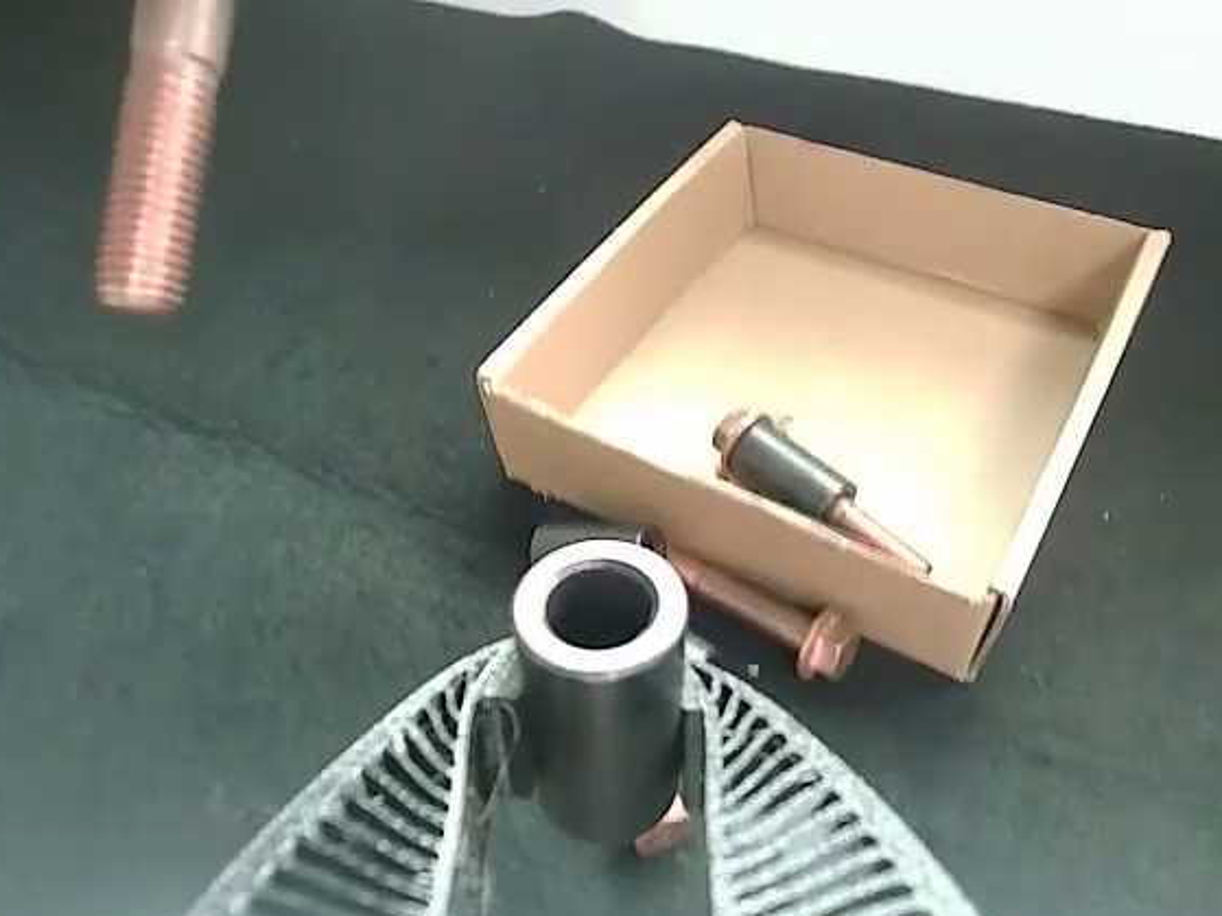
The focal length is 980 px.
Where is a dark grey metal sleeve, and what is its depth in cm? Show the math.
Location: (600, 611)
Endpoints: (523, 694), (680, 694)
Size in the image = 680 - 523 = 157 px
True size ~ 1.8 cm
Depth = focal length * true size / size in the image = 980 * 1.8 / 157 = 11.2 cm
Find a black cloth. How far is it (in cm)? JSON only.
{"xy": [230, 519], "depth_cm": 31.1}
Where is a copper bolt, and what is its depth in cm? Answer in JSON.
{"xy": [823, 639], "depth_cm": 25.4}
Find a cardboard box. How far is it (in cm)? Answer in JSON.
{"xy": [934, 326], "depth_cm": 34.7}
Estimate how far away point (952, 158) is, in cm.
42.0
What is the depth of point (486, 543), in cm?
29.9
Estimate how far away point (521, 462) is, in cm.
30.6
